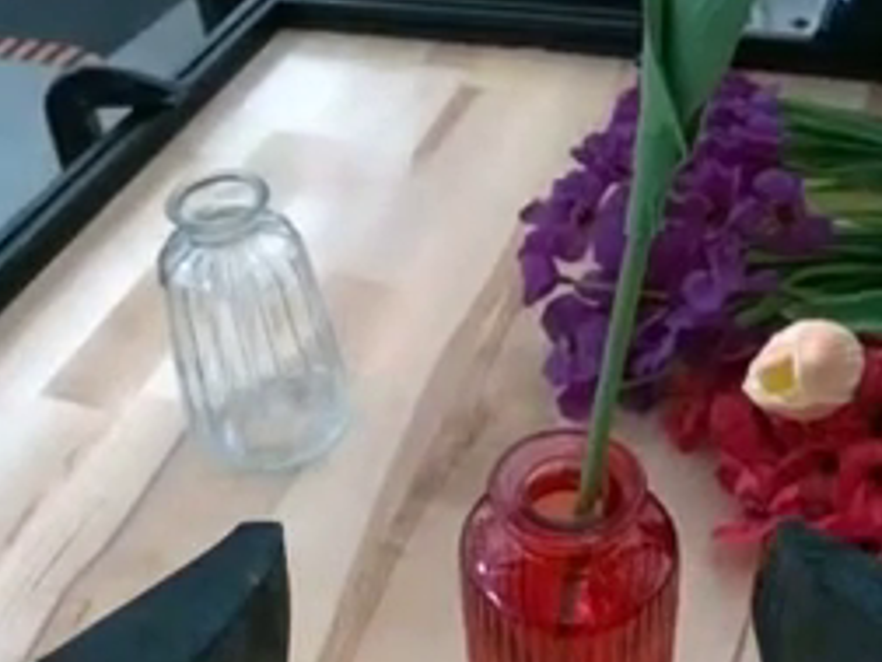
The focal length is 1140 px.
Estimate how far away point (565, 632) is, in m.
0.25
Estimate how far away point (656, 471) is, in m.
0.42
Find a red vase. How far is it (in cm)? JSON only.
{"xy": [565, 583], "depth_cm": 24.8}
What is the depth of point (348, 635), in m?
0.39
